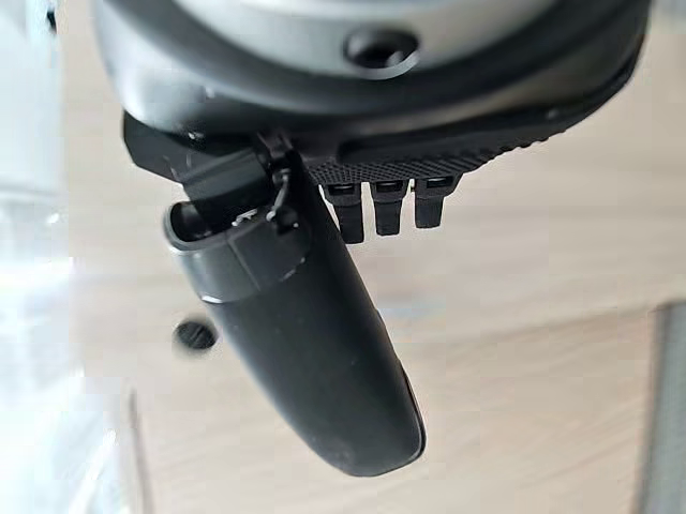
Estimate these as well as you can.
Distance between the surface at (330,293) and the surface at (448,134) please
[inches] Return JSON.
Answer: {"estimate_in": 1.4}
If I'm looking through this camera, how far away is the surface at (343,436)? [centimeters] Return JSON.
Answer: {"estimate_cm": 7.3}
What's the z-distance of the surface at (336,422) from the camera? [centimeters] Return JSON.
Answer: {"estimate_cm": 7.0}
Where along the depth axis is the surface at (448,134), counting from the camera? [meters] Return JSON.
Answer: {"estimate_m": 0.057}
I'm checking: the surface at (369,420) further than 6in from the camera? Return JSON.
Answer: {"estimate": false}
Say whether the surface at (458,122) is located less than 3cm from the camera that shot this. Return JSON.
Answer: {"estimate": false}
